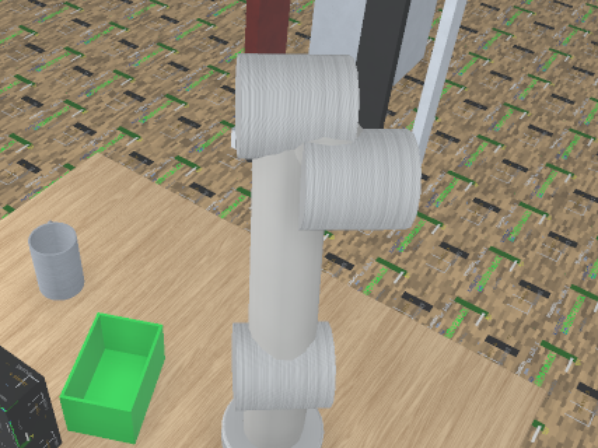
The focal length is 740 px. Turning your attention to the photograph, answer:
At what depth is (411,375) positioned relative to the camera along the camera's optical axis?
44.75 inches

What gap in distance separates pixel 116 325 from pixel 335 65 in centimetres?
53.6

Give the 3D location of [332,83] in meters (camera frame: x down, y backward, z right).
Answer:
(-0.140, -0.739, 0.033)

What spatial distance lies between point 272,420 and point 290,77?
440mm

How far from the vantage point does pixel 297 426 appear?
0.96 meters

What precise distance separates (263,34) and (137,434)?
2.13 meters

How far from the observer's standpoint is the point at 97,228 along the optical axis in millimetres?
1299

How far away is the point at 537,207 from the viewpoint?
272.6 cm

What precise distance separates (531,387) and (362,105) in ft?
5.01

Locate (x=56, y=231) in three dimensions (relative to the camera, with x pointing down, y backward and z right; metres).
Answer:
(0.012, -1.164, -0.389)

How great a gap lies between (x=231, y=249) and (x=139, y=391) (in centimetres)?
37.8

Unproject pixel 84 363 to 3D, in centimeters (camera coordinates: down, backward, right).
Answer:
(19.8, -102.4, -30.4)

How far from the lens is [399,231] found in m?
2.57

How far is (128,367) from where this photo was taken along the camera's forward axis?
3.584 feet

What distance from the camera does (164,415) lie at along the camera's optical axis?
104.4 cm

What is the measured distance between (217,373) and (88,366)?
7.54 inches

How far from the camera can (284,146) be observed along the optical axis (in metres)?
0.75

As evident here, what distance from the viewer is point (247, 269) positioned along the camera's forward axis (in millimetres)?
1263
